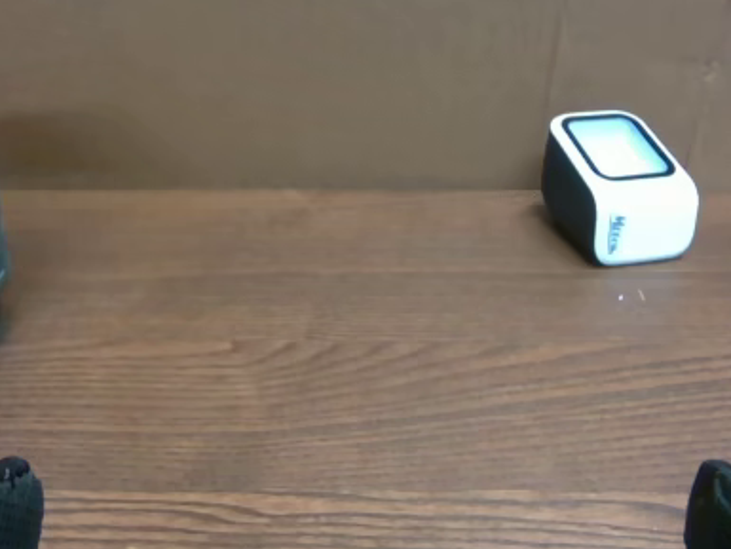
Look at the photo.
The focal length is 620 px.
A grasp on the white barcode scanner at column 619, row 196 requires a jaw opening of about 117mm.
